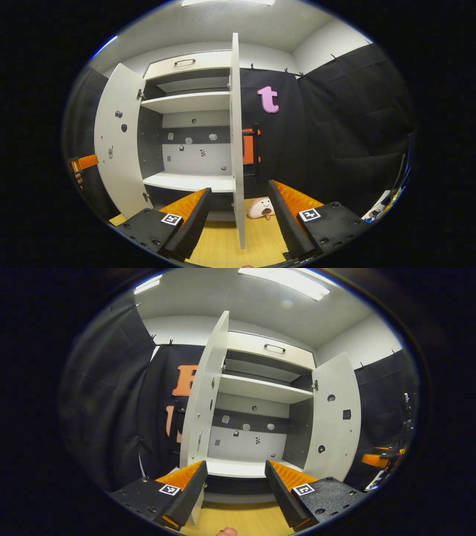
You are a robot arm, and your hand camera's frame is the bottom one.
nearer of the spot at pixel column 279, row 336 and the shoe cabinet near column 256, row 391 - The shoe cabinet near column 256, row 391.
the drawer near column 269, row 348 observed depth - 53.0cm.
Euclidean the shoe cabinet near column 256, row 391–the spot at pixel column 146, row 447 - 95.3cm.
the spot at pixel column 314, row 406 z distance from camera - 49.6cm.
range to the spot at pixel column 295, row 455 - 55.4cm.
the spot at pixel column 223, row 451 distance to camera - 71.2cm.
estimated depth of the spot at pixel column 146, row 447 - 68.8cm.
